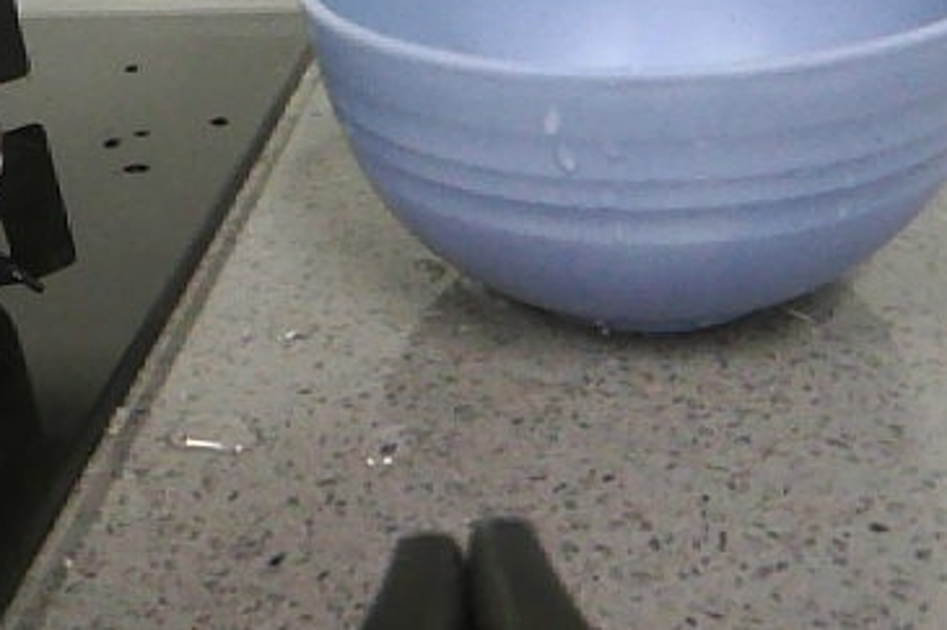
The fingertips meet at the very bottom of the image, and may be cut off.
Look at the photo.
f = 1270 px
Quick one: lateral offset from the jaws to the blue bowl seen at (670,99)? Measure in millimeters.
32 millimeters right
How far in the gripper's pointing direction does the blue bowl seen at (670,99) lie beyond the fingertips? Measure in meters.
Around 0.100 meters
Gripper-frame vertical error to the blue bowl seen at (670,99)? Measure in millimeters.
26 millimeters up
